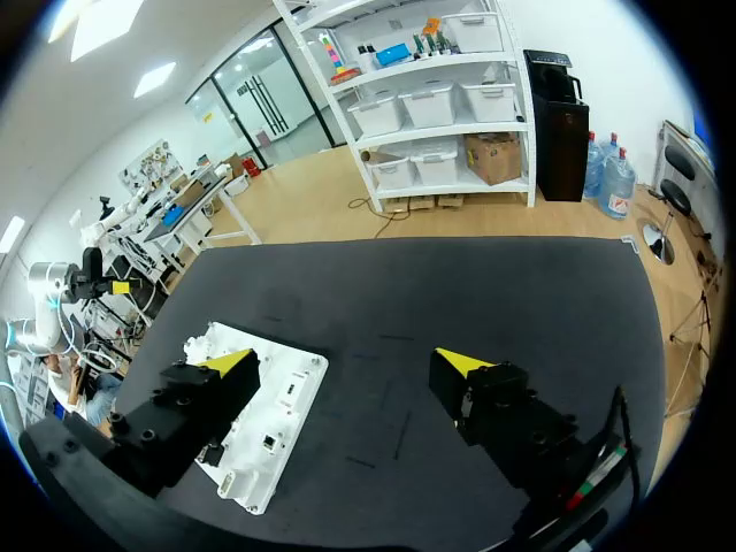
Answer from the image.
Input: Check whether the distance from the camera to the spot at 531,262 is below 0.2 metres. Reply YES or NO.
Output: NO
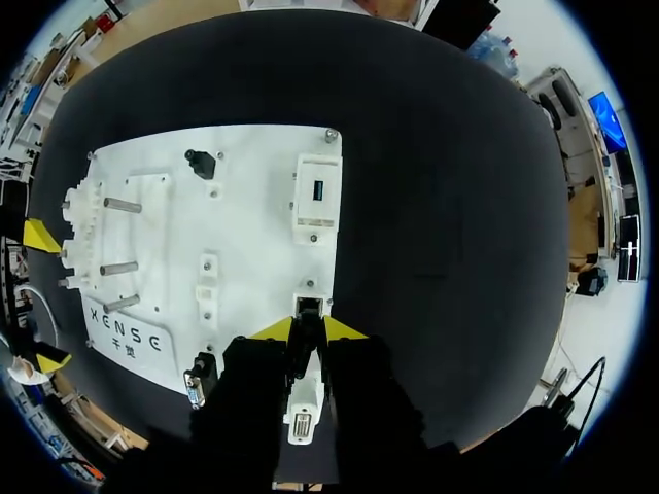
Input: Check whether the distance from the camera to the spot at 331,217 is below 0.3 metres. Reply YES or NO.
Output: YES
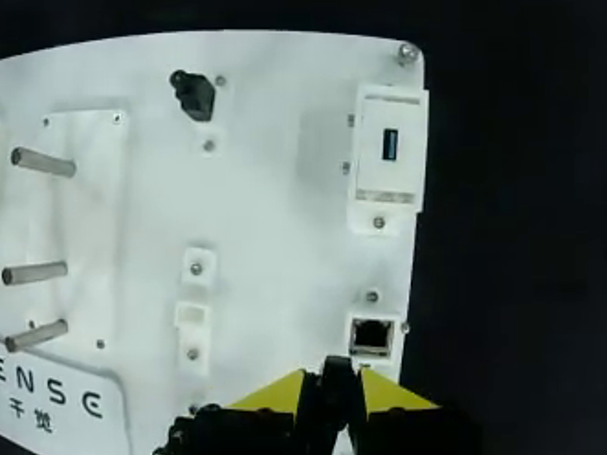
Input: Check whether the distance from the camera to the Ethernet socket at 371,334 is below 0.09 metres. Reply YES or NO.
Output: NO
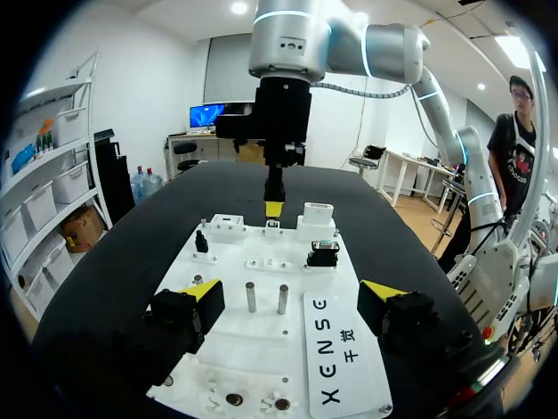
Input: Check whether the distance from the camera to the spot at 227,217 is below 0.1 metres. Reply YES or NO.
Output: NO
